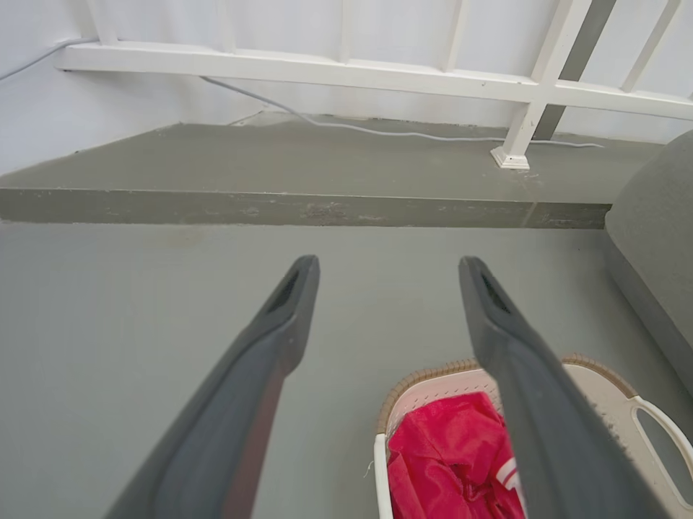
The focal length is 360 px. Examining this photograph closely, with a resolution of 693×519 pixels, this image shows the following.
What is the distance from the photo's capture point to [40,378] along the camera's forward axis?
1.534ft

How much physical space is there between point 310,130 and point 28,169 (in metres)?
0.524

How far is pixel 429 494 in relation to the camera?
33.1 centimetres

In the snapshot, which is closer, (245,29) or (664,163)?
(664,163)

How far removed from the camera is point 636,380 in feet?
1.617

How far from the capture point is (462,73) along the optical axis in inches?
24.48

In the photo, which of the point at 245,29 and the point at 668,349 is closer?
the point at 668,349

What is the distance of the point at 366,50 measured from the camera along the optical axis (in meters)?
0.725

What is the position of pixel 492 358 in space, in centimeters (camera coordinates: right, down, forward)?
(3.5, 2.4, 8.1)

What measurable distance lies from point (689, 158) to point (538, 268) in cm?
28.7

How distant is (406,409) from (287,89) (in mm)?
769

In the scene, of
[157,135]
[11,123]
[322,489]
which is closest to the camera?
[322,489]

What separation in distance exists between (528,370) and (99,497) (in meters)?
0.494

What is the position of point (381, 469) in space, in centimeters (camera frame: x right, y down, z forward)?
(2.9, 17.3, 29.1)

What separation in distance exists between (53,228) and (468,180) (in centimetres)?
78.0

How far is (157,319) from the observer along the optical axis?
0.536 metres

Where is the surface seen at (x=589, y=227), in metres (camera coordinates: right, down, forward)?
(0.538, -0.071, 0.731)

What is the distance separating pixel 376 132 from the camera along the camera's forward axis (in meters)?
0.788

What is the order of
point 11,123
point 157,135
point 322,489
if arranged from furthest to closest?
point 157,135, point 11,123, point 322,489

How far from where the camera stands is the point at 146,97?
0.707m

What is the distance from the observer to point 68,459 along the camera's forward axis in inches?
16.10

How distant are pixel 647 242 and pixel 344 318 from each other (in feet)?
1.578
